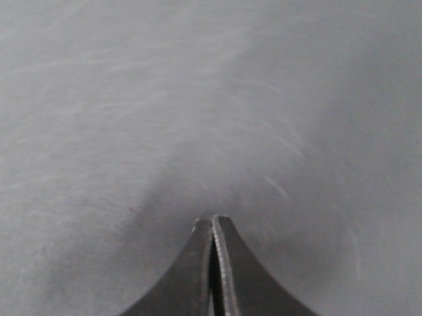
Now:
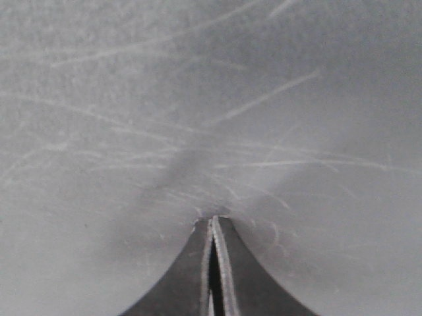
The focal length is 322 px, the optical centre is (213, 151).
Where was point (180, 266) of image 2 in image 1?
on the gripper
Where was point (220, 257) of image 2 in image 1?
moved
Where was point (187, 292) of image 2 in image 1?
on the gripper
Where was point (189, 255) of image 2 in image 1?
on the gripper
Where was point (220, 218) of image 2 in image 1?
moved
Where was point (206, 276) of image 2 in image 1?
on the gripper
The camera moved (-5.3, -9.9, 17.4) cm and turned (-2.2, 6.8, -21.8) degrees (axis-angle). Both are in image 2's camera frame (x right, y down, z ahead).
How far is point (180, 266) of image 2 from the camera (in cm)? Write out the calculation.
Match in image 1: it moves with the camera, so can't triangulate
Estimated depth ≈ 8.1 cm
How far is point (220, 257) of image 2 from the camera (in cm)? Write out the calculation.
Match in image 1: it moved, so can't triangulate
Estimated depth ≈ 8.7 cm
